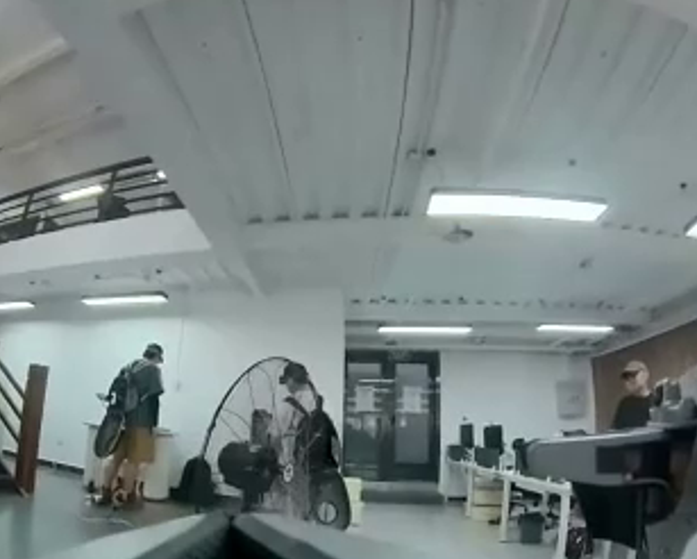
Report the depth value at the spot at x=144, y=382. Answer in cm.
256.3
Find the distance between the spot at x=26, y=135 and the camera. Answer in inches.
183.1
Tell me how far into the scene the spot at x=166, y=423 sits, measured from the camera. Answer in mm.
3323
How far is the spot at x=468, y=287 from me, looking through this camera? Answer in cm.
444.2
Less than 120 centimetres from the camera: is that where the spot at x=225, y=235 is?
No.
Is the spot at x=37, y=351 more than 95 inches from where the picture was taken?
Yes.
